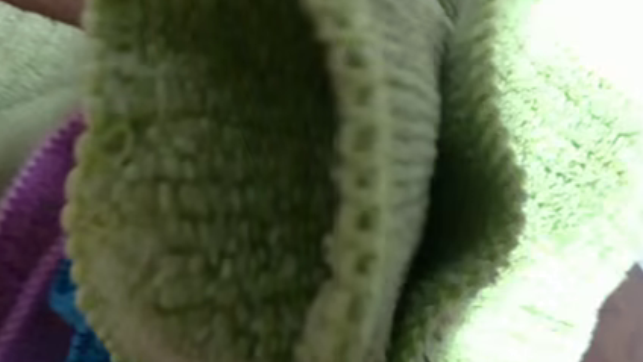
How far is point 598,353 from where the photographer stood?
465 mm

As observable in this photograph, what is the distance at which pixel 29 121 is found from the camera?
13.1 cm

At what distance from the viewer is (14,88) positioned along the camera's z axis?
0.132m

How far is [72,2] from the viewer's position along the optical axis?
0.546 ft

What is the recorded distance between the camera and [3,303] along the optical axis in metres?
0.107
